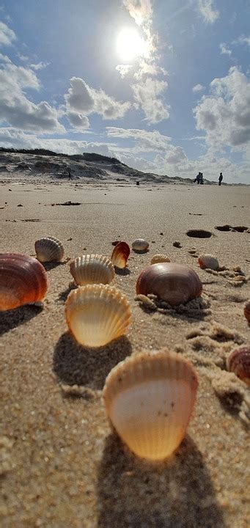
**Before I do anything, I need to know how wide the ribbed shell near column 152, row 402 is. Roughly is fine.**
3 centimeters

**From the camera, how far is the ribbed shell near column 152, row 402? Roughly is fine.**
11 centimeters

